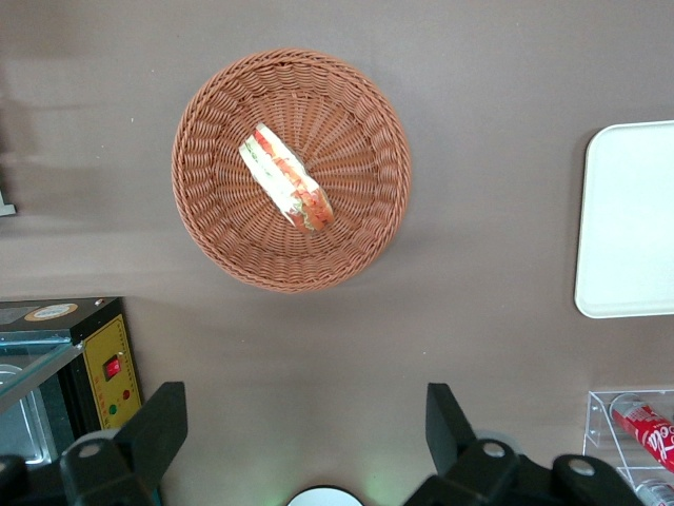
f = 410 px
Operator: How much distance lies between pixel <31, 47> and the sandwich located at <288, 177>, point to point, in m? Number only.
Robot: 0.395
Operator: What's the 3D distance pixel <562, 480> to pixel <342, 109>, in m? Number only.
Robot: 0.492
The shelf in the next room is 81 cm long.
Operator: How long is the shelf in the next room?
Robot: 81 cm
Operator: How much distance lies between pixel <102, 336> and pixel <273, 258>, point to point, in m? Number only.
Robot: 0.257
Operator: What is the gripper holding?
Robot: The gripper isn't holding anything.
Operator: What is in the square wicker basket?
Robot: The basket is round; it holds a sandwich.
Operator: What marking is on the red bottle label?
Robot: It has white, flowing script lettering.
